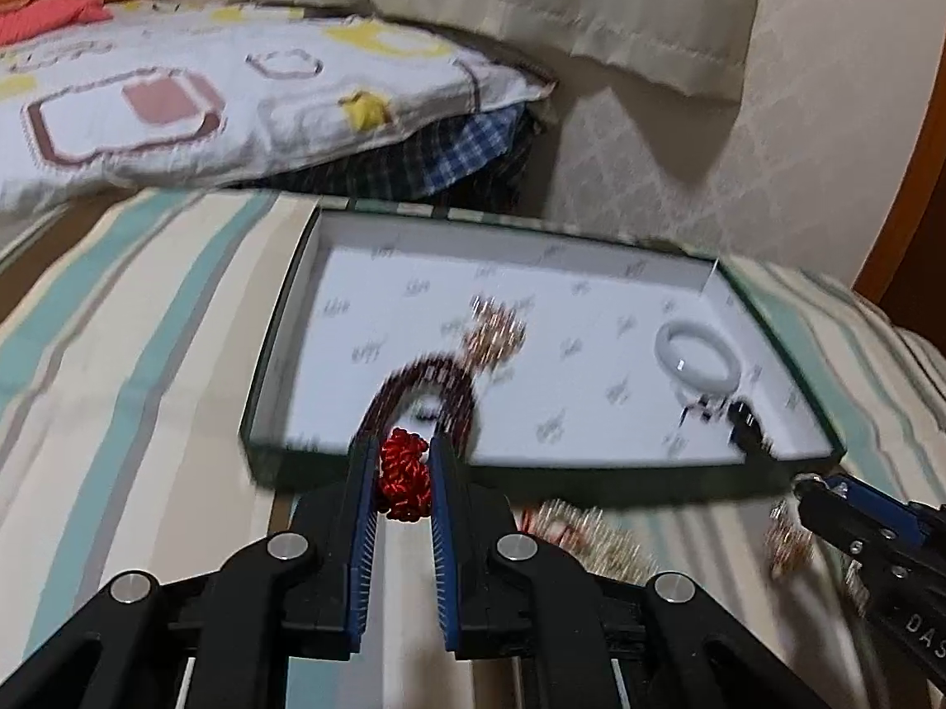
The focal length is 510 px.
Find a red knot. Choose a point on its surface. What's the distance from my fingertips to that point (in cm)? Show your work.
Where the fingertips would meet: pixel (403, 456), depth ≈ 13.1 cm
Red knot: pixel (406, 475), depth ≈ 11.3 cm
Ahead = object depth - fingertip depth = 11.3 - 13.1 = -1.8 cm
Right of the fingertips ≈ 0.1 cm
Down from the fingertips ≈ 0.0 cm
Total distance = sqrt(ahead^2 + right^2 + down^2) = sqrt((-1.8)^2 + 0.1^2 + 0.0^2) = 1.8 cm
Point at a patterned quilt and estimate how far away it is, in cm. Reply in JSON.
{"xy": [115, 115], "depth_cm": 51.5}
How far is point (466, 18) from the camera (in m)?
0.891
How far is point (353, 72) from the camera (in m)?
0.739
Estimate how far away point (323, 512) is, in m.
0.086
